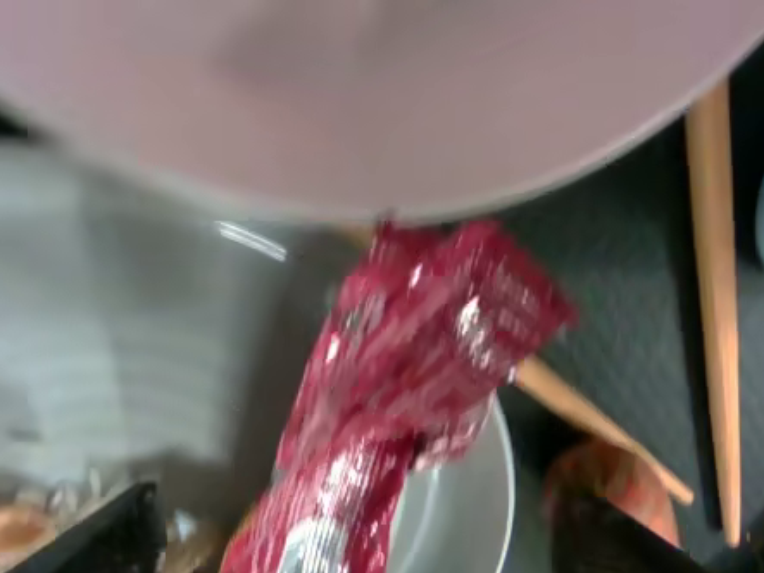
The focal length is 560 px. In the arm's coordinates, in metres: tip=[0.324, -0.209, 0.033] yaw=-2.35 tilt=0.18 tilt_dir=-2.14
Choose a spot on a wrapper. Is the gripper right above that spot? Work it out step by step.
Wrapper: at (402, 415)
Going straight down, the gripper lands at: (354, 510)
Error right in the image ≈ 0.007 m
Error up in the image ≈ 0.020 m
Image right, in the arm's axes = (cos(yaw), sin(yaw)) = (cos(-2.35), sin(-2.35)) = (-0.703, -0.711)
Image up, in the arm's axes = (-sin(yaw), cos(yaw)) = (0.711, -0.703)
Move = error right × image right + error up × image up = 0.007 × (-0.703, -0.711) + 0.020 × (0.711, -0.703) = (0.009, -0.019) m
Target = tip + move = (0.324, -0.209) + (0.009, -0.019) = (0.333, -0.228) m
Distance to move = √(0.009² + (-0.019)²) = 0.021 m
Lined up (within 0.02 m)? 0.021 ≥ 0.02, so no
